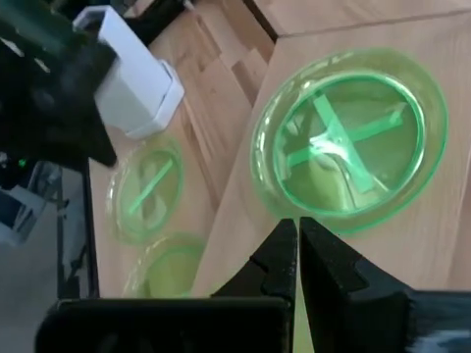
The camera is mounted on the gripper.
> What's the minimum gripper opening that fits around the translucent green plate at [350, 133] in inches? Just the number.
6.3
